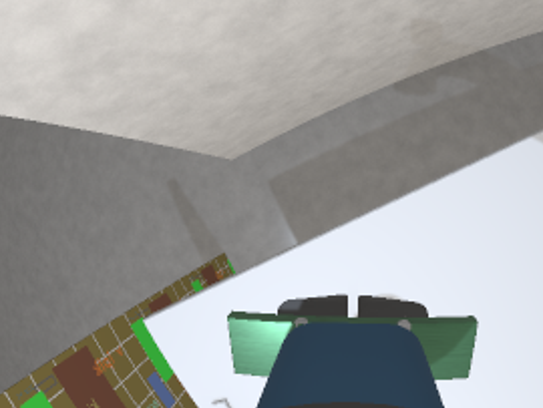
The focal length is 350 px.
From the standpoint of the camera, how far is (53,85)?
1.230ft

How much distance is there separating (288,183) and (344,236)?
3.019ft

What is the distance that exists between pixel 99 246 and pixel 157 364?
0.995 meters

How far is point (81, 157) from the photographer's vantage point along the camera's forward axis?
150.4 centimetres

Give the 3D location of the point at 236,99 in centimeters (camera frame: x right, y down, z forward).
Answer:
(-8.6, -23.3, 75.6)

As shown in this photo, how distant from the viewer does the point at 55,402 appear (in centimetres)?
41.5

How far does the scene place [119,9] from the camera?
317 mm

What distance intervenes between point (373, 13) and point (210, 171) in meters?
0.933

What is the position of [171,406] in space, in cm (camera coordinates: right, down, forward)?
(-24.1, 42.9, 65.0)

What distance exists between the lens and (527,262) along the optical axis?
344 mm

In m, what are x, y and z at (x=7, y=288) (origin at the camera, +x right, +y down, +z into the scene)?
(-1.696, 0.468, 1.702)

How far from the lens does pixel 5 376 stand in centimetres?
181.6

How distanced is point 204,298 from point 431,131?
3.578 feet

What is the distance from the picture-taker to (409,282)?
378 mm

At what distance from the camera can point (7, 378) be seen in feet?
5.944

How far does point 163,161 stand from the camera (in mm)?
1408
